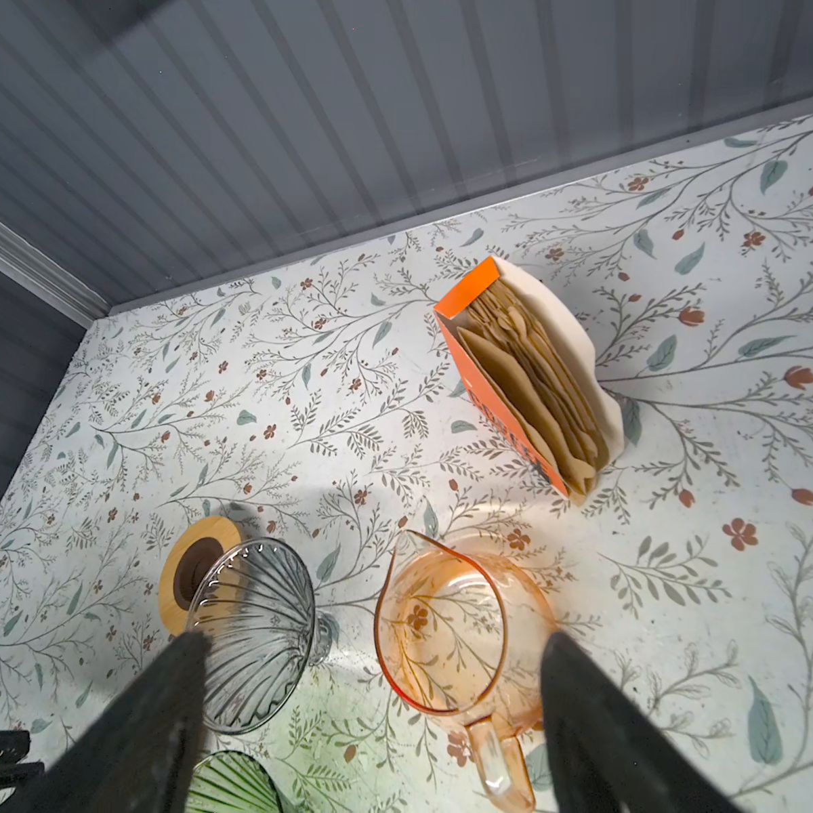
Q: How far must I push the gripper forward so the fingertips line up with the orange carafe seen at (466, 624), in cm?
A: 15.4 cm forward.
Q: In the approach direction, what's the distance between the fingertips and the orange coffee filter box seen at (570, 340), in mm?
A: 210 mm in the pointing direction.
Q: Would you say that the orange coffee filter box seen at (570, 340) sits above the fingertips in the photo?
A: Yes.
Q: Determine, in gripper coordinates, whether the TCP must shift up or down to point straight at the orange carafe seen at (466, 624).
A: Move down.
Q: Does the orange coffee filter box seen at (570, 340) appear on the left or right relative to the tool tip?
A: The orange coffee filter box seen at (570, 340)? right.
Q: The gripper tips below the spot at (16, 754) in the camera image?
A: No.
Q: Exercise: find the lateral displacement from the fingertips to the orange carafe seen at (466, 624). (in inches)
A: Maybe 2.6 in to the right.
